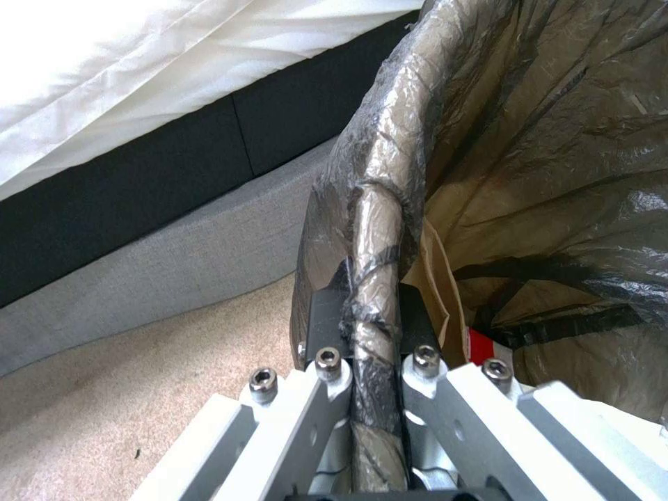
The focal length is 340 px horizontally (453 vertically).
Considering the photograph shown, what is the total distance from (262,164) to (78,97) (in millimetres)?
291

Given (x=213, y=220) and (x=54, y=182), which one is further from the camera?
(x=213, y=220)

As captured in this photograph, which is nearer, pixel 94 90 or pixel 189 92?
pixel 94 90

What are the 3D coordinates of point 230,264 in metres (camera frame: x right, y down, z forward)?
(-0.204, 0.016, 0.689)

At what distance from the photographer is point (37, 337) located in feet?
2.202

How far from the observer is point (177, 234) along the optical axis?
0.621m

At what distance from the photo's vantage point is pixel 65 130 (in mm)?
437

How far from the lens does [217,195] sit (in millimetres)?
630

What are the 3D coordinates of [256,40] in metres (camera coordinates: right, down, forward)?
(-0.116, -0.247, 0.523)

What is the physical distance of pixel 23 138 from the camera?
1.384ft

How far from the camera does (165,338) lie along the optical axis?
70.0cm

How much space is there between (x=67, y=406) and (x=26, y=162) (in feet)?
1.231

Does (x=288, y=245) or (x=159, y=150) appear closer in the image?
(x=159, y=150)

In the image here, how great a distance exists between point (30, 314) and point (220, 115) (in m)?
0.459

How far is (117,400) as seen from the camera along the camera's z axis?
630 millimetres

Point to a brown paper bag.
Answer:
(435,285)

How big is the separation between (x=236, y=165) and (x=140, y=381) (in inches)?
14.19

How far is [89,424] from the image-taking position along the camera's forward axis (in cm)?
60.9
